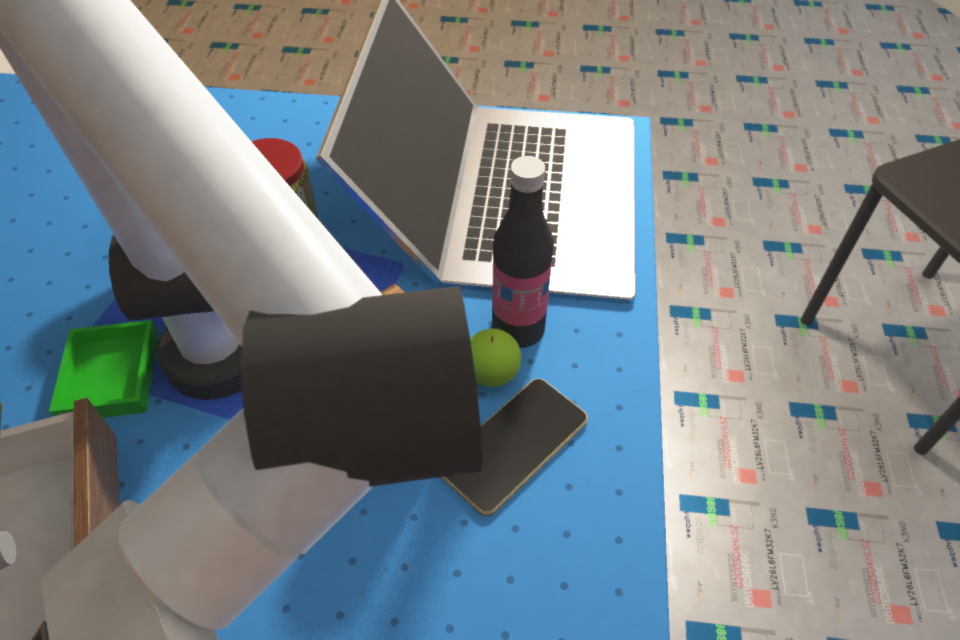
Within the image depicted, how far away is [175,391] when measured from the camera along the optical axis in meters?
0.80

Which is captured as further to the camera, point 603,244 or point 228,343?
point 603,244

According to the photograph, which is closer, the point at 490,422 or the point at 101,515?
the point at 101,515

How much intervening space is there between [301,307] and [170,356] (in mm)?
520

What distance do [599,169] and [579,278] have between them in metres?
0.20

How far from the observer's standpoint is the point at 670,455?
1.60 metres

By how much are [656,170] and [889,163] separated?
29.85 inches

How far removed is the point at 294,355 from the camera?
1.001ft

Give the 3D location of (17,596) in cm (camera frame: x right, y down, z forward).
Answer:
(-39.6, 23.6, 64.3)

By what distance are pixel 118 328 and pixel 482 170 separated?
0.48m

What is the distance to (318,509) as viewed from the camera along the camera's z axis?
1.036 ft

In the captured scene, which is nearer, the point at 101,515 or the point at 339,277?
the point at 339,277

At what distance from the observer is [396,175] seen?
85.4cm

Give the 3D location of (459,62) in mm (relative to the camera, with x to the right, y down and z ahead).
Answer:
(-68, -859, 2510)

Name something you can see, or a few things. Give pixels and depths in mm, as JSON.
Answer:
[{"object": "bottle", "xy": [523, 257], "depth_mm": 719}, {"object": "laptop", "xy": [462, 169], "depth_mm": 993}]

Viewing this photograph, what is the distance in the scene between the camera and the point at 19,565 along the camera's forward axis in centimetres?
66.0

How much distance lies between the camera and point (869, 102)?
2365 millimetres

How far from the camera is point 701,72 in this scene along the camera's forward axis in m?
2.47
